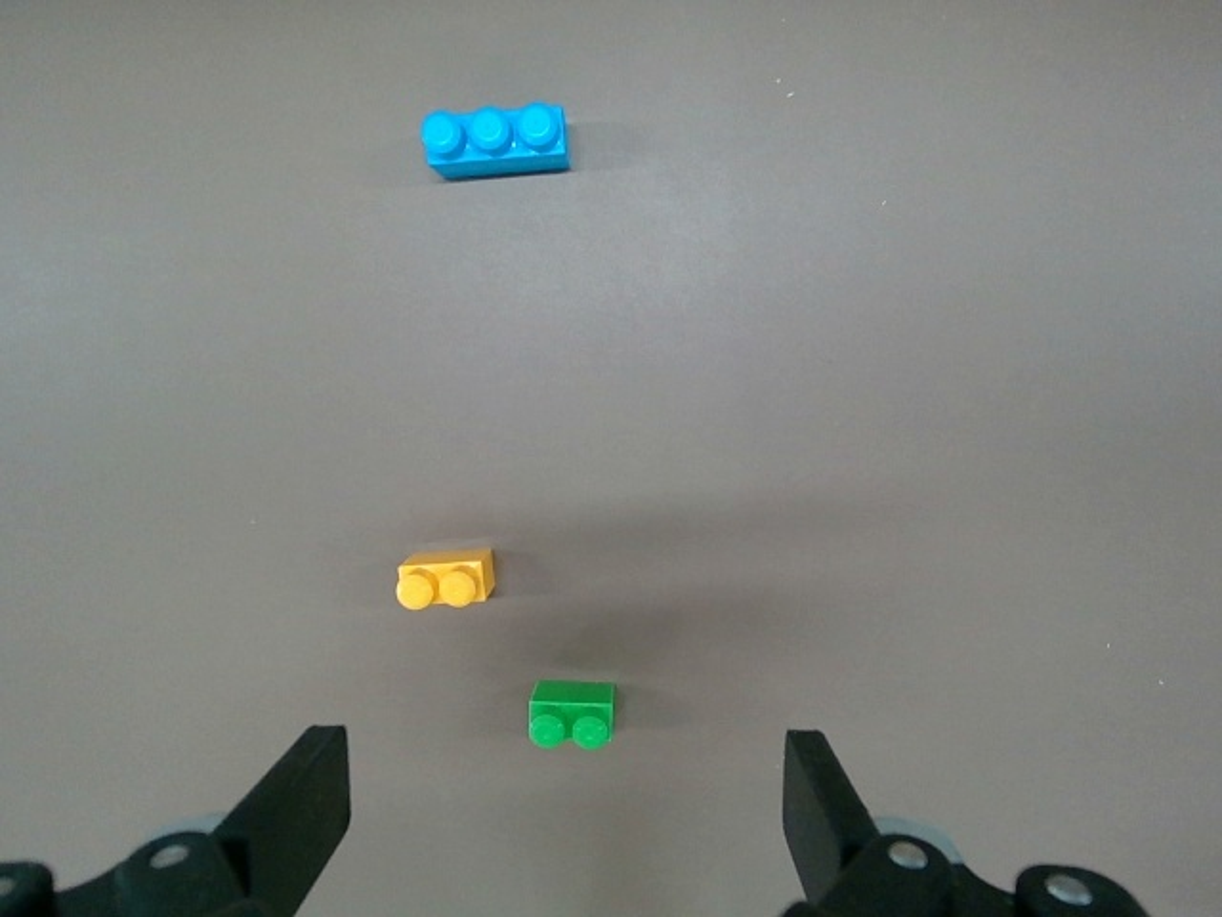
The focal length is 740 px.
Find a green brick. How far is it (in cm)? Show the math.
Position in the image: (573, 715)
Edges: (527, 712), (613, 716)
Size in the image = sqrt((613 - 527)**2 + (716 - 712)**2) = 86 px
True size ~ 6.4 cm
Distance = focal length * true size / size in the image = 740 * 6.4 / 86 = 55.1 cm
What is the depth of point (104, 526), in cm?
58.4
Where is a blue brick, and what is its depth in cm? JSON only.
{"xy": [495, 138], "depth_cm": 48.5}
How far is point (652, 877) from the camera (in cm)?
61.9
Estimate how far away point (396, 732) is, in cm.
60.5
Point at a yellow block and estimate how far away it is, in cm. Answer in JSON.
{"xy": [445, 579], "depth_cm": 52.7}
